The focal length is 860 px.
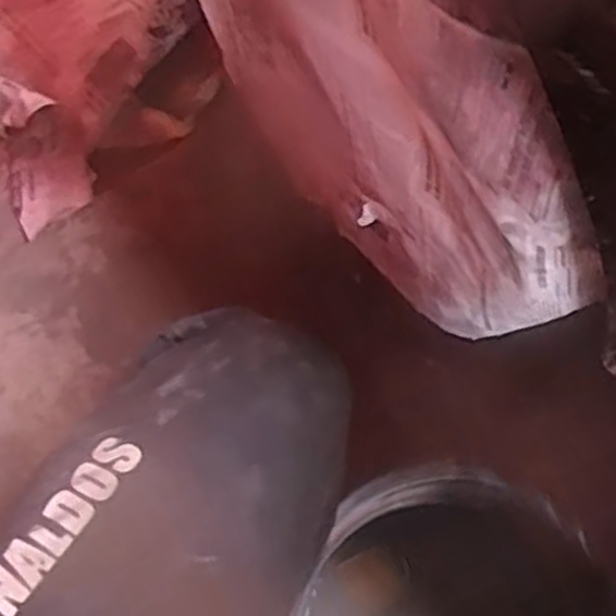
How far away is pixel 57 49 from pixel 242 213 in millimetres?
283

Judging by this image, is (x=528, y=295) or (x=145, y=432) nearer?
(x=145, y=432)

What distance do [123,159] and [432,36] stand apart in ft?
1.794

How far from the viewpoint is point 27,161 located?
966 millimetres

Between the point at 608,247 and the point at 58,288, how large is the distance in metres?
0.609

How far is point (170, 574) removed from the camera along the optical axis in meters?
0.496

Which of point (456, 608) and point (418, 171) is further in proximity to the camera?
point (456, 608)

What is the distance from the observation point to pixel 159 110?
3.194ft

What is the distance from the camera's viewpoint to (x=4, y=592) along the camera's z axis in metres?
0.484

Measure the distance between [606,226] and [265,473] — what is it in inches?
9.89

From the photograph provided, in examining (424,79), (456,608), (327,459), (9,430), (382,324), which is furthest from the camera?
(382,324)

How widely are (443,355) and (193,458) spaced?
1.508ft

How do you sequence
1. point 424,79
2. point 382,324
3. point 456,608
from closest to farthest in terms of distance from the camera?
point 424,79
point 456,608
point 382,324

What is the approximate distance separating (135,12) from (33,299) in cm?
33.6

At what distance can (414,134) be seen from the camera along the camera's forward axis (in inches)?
23.78

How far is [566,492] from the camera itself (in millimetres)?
919

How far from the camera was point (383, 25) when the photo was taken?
0.528 meters

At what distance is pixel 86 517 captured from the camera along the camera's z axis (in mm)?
500

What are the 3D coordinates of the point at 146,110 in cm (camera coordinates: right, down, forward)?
(-18.1, -22.1, 97.0)

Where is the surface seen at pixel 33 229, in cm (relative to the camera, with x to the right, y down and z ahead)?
(-30.0, -8.6, 94.1)

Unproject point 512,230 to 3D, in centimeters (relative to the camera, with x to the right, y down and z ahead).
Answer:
(12.6, -4.8, 53.1)

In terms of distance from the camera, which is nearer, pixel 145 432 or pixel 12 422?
pixel 145 432

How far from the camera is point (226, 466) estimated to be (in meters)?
0.525
